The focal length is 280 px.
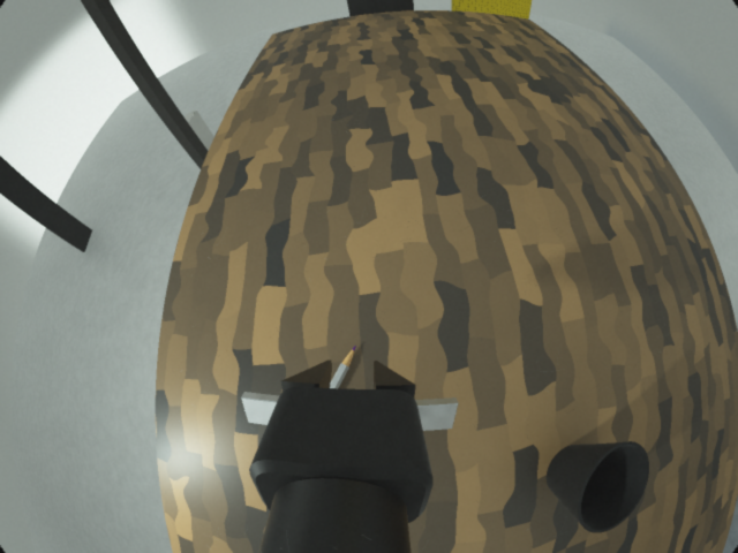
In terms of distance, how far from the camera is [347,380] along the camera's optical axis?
0.909 ft

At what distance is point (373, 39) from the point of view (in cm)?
58.1

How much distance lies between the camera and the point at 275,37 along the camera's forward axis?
710mm

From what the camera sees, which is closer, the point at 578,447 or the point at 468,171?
the point at 578,447

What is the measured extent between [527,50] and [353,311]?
82.7 cm

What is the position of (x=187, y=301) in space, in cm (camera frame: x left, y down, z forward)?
(25.2, 3.4, 33.8)

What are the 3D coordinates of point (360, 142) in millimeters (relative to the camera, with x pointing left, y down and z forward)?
(13, -208, 406)

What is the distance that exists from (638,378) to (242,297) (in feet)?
1.674

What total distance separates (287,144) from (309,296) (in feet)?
0.907

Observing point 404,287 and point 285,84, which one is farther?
point 285,84

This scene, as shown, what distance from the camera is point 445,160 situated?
0.372 meters

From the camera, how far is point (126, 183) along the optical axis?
5.825 ft

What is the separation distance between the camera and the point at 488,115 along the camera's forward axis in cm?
40.5

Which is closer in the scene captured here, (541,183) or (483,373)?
(483,373)

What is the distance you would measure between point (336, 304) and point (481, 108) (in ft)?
1.363

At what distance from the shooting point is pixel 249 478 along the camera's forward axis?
24.3 centimetres

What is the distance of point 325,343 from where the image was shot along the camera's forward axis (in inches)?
11.61
